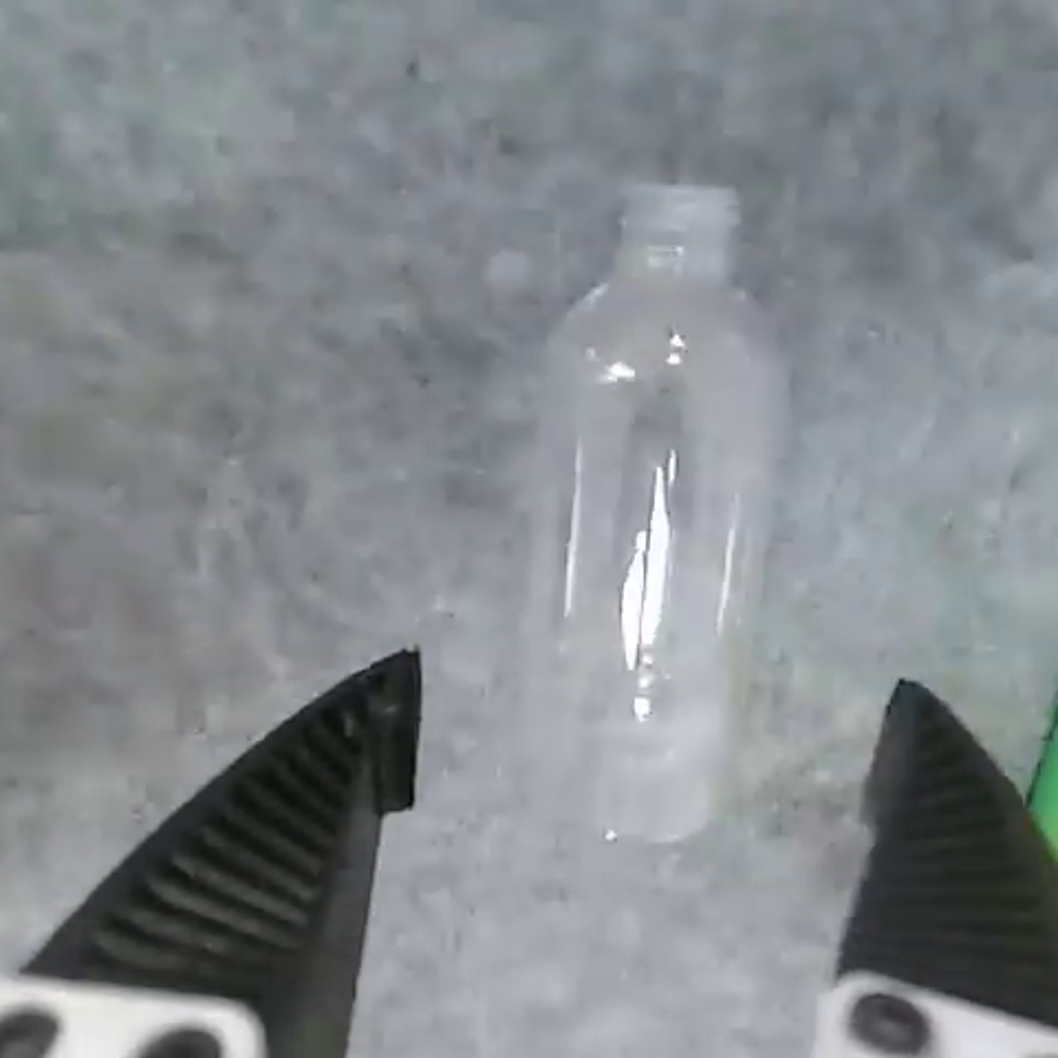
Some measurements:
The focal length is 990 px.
To grasp the bottle near (666, 395), the gripper must open about five centimetres.
In real life, the bottle near (666, 395) is about fourteen centimetres long.
The z-distance from the camera to the bottle near (666, 395) is twenty centimetres.
